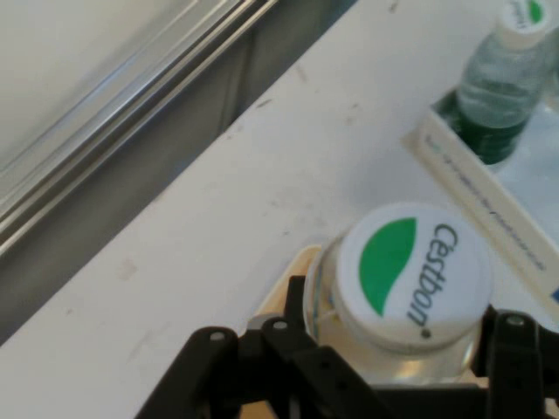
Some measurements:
- Is the spot at pixel 431,298 at a shallower depth than the spot at pixel 75,388?
- Yes.
- What's the depth of the spot at pixel 471,65 in this frame?
- 0.397 metres.
- For the log: distance between the spot at pixel 75,388 and the spot at pixel 376,127?
- 0.393 metres.
- depth check: the spot at pixel 221,103 vs the spot at pixel 27,286, which is farther
- The spot at pixel 221,103.
- How far away does the spot at pixel 376,127 sit from the point where this was shot?
- 0.554 metres.
- Range to the spot at pixel 147,57?
- 0.622 metres.
